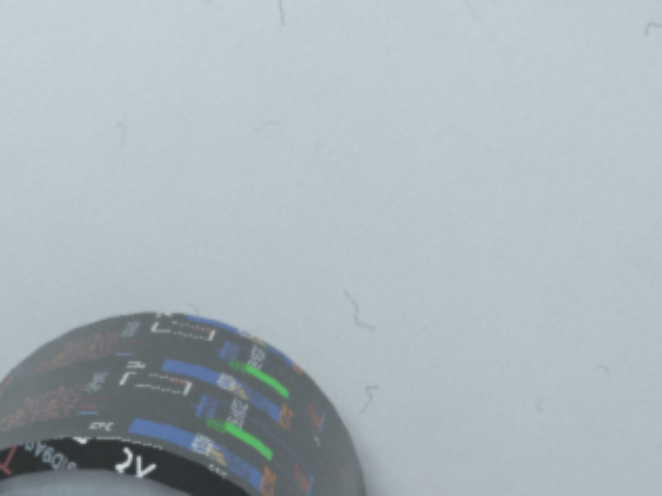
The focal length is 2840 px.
Operator: distance from camera to the spot at 89,349? Roughly is fine.
Robot: From where the picture was taken, the spot at 89,349 is about 49 cm away.
Operator: If you stretched a string from the spot at 19,463 straight to the spot at 381,448, how long would it be? Roughly is fine.
Robot: The distance separating the spot at 19,463 and the spot at 381,448 is roughly 13 cm.
Operator: Tell me if the spot at 450,354 is nearer to the camera than 89 cm. Return a boolean.
Robot: True
Operator: Distance between the spot at 621,120 and the spot at 53,146 please
Roughly is fine.
Robot: The spot at 53,146 lies at a distance from the spot at 621,120 of about 10 cm.
